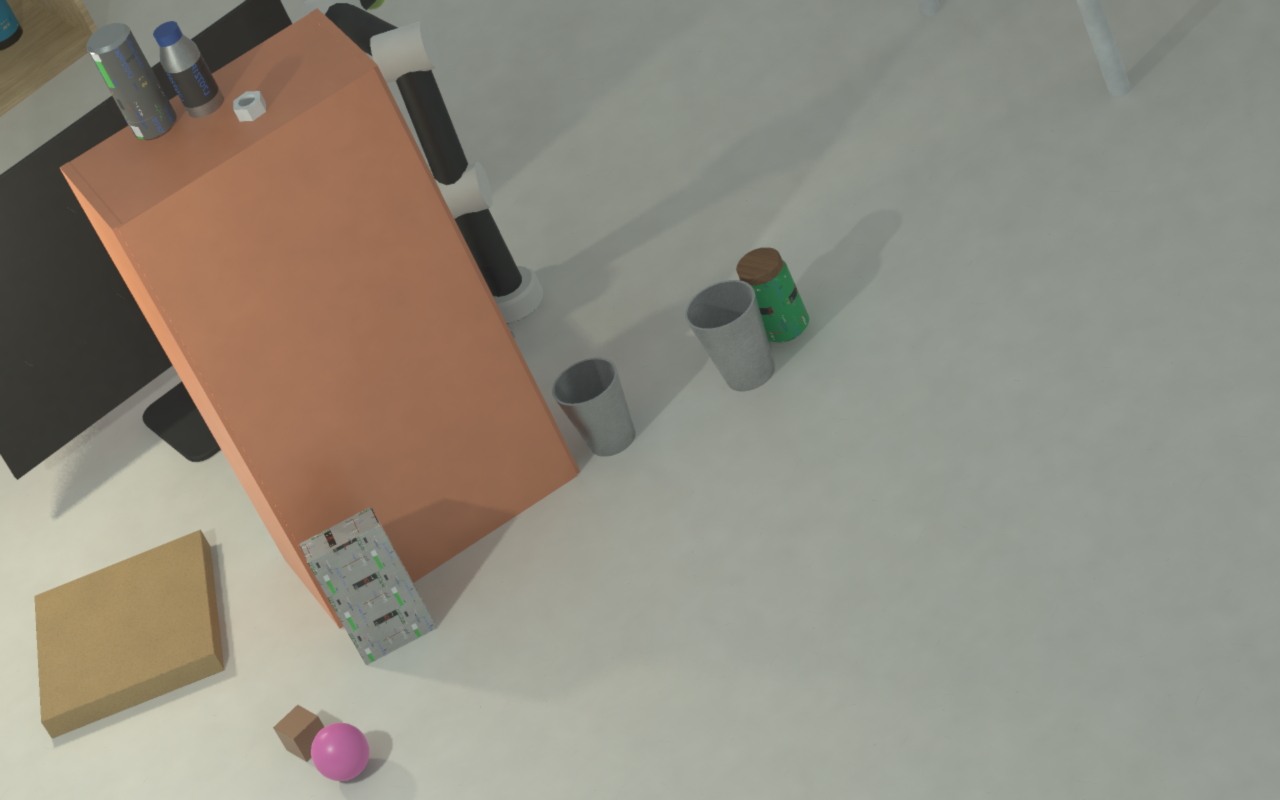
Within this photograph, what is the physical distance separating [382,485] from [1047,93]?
1.028m

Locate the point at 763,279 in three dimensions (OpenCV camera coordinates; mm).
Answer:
(150, -146, 4721)

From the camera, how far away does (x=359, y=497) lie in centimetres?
460.4

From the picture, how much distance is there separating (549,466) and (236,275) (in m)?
0.520

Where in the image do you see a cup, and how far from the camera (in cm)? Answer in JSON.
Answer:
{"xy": [596, 405], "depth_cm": 467.9}

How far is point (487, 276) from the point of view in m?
4.990

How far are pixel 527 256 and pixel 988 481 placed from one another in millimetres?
898

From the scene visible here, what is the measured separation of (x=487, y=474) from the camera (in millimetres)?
4674

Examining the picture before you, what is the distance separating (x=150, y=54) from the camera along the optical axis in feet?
19.205

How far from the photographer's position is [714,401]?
475.0 centimetres

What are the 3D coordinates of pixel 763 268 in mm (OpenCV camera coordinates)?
(150, -160, 4725)

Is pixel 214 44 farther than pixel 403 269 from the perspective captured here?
Yes

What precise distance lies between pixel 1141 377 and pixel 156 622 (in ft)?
4.058

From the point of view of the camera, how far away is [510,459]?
4.680 metres

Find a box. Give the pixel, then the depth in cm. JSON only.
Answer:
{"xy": [127, 634], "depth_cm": 476.8}

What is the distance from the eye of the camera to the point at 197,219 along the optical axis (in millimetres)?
4336

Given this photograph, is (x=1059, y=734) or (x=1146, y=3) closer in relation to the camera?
(x=1059, y=734)

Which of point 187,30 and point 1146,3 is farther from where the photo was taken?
point 187,30

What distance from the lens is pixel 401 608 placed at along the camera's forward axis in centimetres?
458.5
